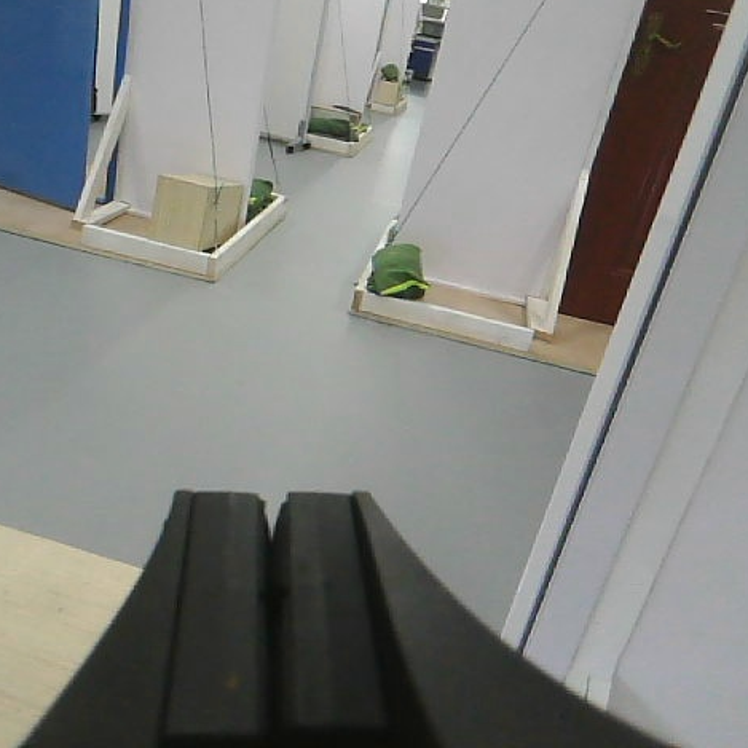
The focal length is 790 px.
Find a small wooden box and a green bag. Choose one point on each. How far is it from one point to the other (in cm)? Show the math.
Small wooden box: pixel (196, 220), depth ≈ 293.4 cm
Green bag: pixel (397, 278), depth ≈ 281.9 cm
Difference across the image ≈ 76.3 cm
Depth difference = 293.4 - 281.9 = 11.5 cm
Straight-line distance = √(difference across the image² + depth difference²) = √(76.3² + 11.5²) = 77.2 cm
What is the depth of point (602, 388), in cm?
53.5
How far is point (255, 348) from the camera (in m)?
2.43
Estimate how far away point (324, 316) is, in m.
2.77
